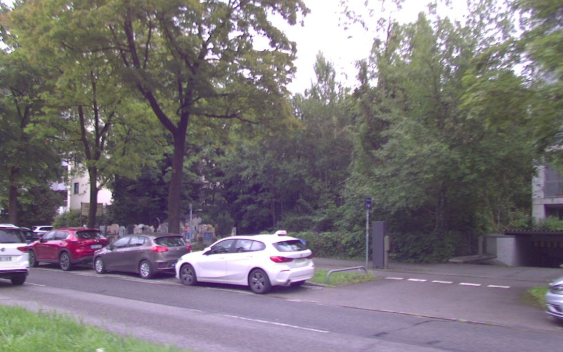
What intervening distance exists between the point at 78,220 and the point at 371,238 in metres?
25.6

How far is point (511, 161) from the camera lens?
18.5m

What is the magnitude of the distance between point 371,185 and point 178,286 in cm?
1084

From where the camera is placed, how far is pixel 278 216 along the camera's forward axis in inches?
1476

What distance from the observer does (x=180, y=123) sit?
19283mm

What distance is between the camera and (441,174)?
1663cm

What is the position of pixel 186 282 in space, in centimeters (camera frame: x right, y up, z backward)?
(-274, -296, -1352)

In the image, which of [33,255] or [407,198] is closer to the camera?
[33,255]

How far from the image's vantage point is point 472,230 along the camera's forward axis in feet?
76.3

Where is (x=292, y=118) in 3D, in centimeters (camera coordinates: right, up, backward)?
(43, 245, -2180)

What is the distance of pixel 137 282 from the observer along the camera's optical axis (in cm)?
1435

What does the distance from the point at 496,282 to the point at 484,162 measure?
461 centimetres

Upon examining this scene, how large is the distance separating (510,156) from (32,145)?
22.4m

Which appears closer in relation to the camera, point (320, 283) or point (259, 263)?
point (259, 263)

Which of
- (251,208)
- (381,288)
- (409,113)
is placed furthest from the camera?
(251,208)

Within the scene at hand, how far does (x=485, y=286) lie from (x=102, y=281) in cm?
1076

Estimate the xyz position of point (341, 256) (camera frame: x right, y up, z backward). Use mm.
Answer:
(2680, -3505, -21792)

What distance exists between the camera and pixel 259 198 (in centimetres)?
4068

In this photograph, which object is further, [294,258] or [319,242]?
[319,242]

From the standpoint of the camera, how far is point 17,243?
10.8 meters

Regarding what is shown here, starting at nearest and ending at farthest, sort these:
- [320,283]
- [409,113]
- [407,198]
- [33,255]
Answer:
[33,255] → [320,283] → [407,198] → [409,113]

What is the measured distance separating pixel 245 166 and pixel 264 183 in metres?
3.50

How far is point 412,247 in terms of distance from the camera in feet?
65.4
